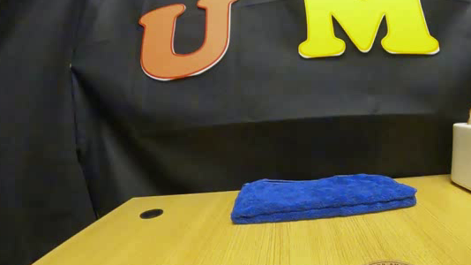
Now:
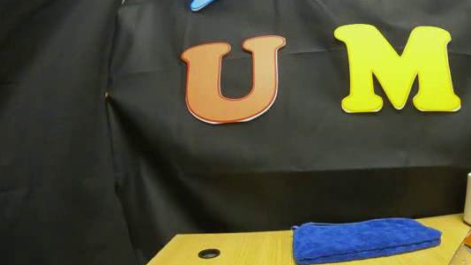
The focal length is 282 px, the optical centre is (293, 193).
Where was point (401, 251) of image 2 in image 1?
[363, 211]
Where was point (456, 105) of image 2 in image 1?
[433, 48]
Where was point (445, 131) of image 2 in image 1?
[422, 74]
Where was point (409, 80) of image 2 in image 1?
[375, 22]
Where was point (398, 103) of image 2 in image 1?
[363, 46]
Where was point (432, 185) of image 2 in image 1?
[413, 139]
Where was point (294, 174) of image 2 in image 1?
[247, 128]
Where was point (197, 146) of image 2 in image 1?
[148, 103]
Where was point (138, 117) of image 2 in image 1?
[98, 83]
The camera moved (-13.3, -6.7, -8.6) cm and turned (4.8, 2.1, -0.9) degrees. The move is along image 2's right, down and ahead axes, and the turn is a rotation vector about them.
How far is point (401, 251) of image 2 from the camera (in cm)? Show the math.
Match in image 1: (363, 211)
Lens distortion: too large to triangulate
Depth ≈ 57.4 cm
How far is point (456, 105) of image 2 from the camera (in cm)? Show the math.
Match in image 1: (433, 48)
Lens distortion: too large to triangulate
Depth ≈ 66.4 cm
